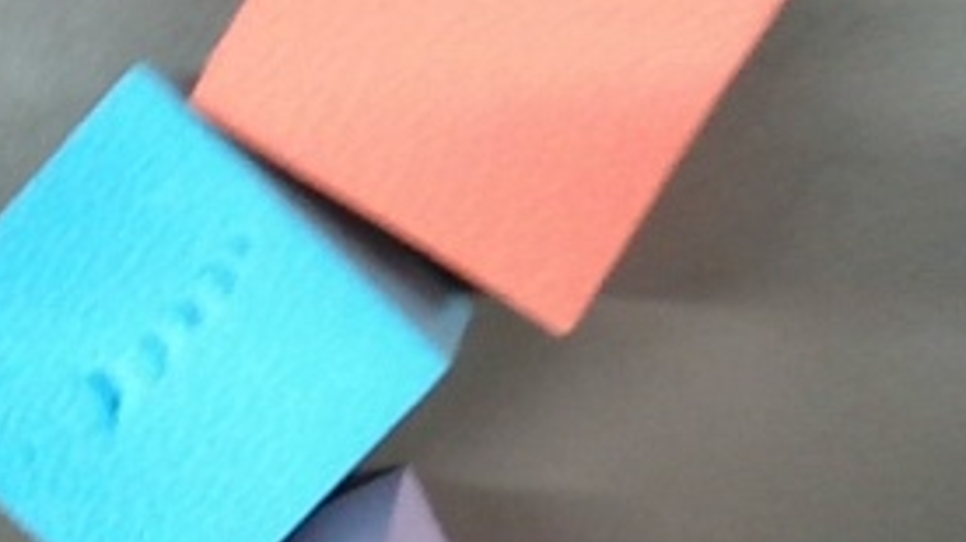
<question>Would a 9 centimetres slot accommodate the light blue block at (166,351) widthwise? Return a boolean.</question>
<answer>True</answer>
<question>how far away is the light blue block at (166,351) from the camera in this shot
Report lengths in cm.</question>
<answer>Approx. 18.7 centimetres.</answer>
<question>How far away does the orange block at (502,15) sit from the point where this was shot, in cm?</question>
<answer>Approx. 17.7 centimetres.</answer>
